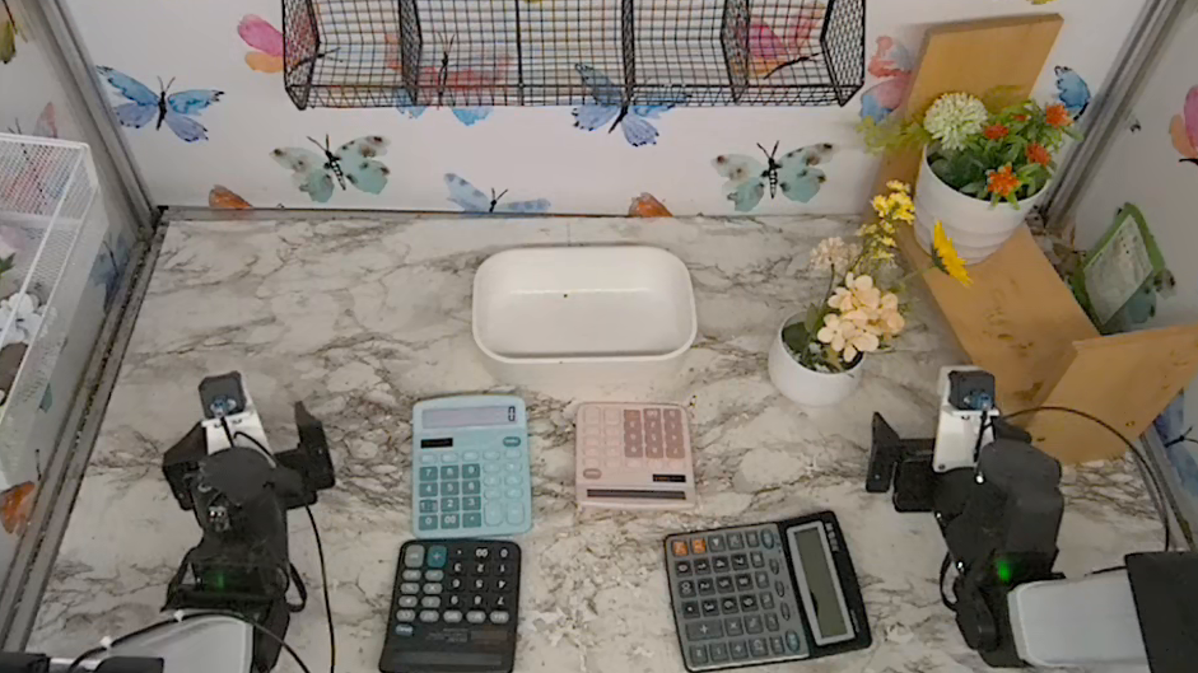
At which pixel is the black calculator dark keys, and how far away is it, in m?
(450, 607), 0.884 m
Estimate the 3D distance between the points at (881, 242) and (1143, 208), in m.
0.41
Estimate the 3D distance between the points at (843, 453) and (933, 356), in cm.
18.0
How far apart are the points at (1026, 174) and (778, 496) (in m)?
0.41
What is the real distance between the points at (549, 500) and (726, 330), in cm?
30.6
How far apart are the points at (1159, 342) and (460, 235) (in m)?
0.77
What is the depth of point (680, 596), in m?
0.91
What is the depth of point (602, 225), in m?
1.23
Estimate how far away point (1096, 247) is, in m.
1.19
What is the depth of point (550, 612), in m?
0.91
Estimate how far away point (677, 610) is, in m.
0.90
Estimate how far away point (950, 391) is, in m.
0.83
